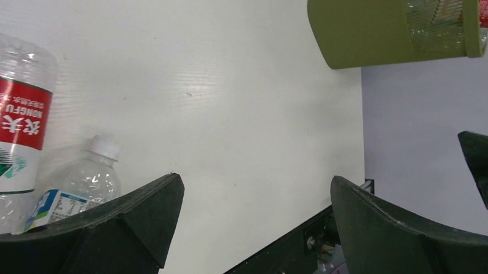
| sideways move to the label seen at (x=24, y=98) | left 194mm |
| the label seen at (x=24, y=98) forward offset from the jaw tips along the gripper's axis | 87mm |
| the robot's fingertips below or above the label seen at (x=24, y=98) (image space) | below |
